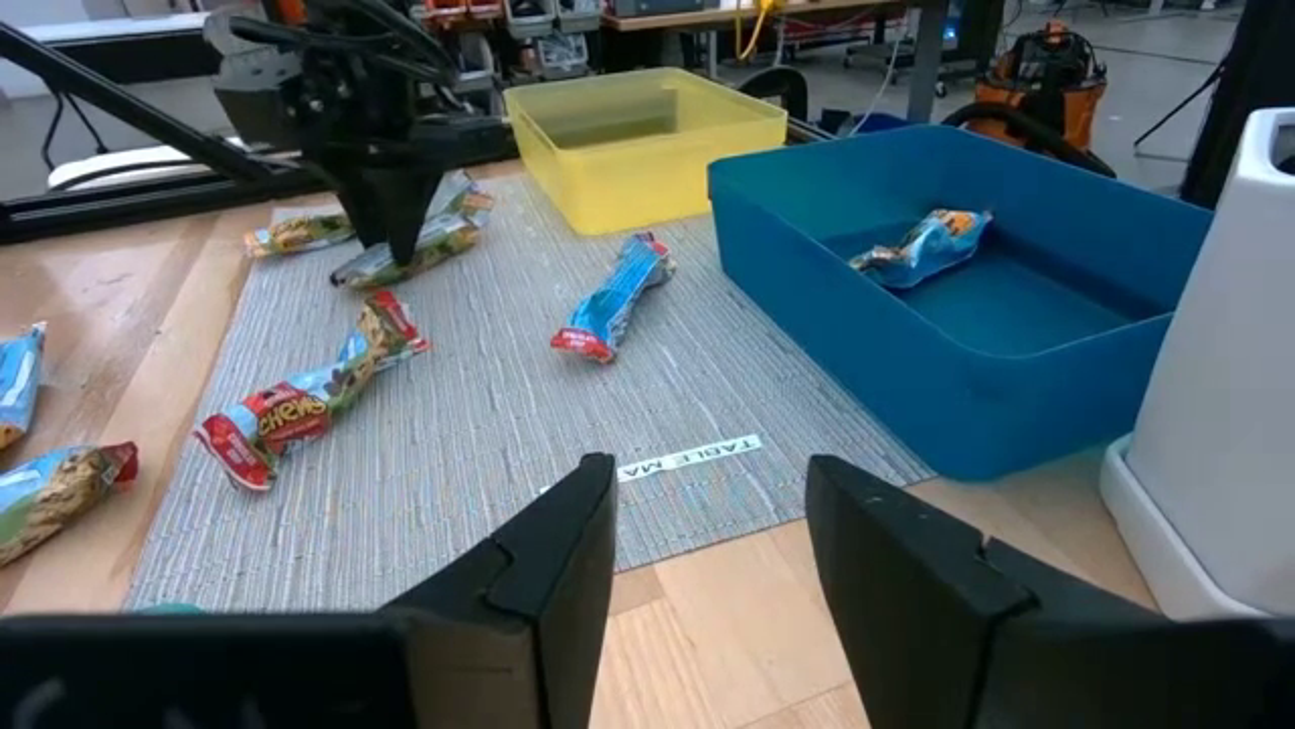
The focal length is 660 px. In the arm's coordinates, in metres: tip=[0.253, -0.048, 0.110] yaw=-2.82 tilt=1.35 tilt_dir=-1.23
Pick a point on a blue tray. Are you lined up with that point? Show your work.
Blue tray: at (996, 361)
Where the gripper would land, going straight down: below the picture
Offset right in the picture ≈ 0.104 m
Offset up in the picture ≈ 0.111 m
Picture right, in the arm's axes = (cos(yaw), sin(yaw)) = (cos(-2.82), sin(-2.82)) = (-0.949, -0.316)
Picture up, in the arm's axes = (-sin(yaw), cos(yaw)) = (0.316, -0.949)
Move = offset right × picture right + offset up × picture up = 0.104 × (-0.949, -0.316) + 0.111 × (0.316, -0.949) = (-0.064, -0.138) m
Target = tip + move = (0.253, -0.048) + (-0.064, -0.138) = (0.189, -0.186) m
Length of the move = √((-0.064)² + (-0.138)²) = 0.152 m
Lined up (within 0.02 m)? 0.152 ≥ 0.02, so no
